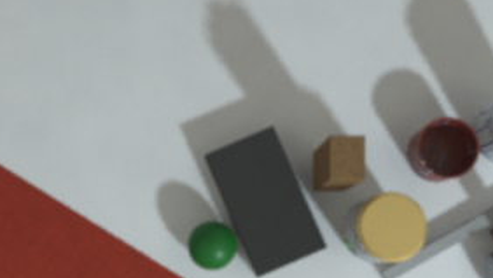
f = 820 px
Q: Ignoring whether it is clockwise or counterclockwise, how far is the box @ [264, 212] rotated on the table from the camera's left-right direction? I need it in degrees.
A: 66
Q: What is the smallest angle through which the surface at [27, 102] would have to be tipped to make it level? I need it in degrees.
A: 0
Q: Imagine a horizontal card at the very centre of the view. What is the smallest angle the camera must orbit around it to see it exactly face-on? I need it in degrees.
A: 9
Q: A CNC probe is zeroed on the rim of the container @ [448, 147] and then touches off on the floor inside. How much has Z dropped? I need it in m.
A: 0.05
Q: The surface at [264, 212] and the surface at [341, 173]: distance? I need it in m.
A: 0.13
